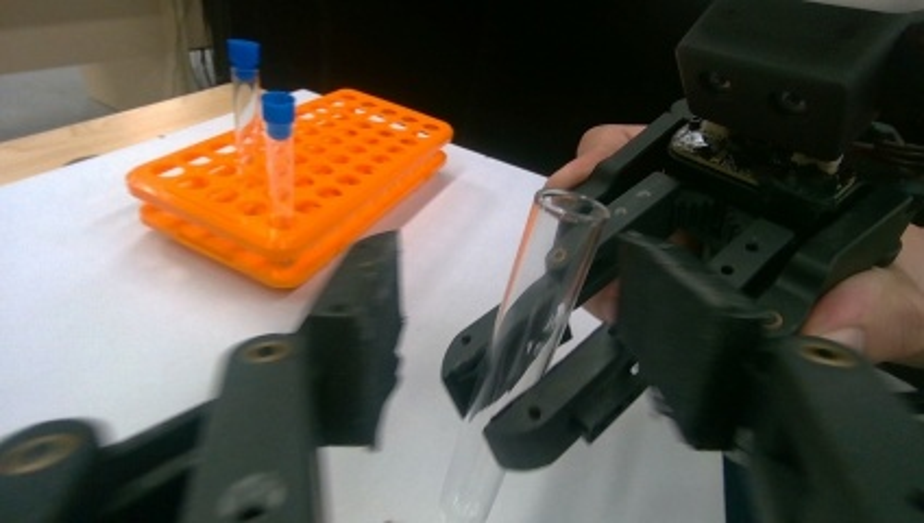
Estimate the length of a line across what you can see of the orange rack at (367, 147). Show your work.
Actual size ≈ 23.5 cm
Edges: (176, 241), (449, 138)
Apparent size = √((449 - 176)² + (241 - 138)²) = 292 px
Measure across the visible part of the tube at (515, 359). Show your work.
Actual size ≈ 1.3 cm
Edges: (489, 349), (544, 370)
Apparent size = √((544 - 489)² + (370 - 349)²) = 59 px
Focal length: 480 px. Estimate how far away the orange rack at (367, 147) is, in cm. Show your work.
Depth = focal length · actual size / apparent size = 480 · 23.5 / 292 = 38.6 cm
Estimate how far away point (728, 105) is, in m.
0.12
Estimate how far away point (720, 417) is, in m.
0.07
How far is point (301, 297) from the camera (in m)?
0.30
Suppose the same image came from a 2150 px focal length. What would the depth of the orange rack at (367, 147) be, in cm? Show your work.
Depth = focal length · actual size / apparent size = 2150 · 23.5 / 292 = 173.0 cm
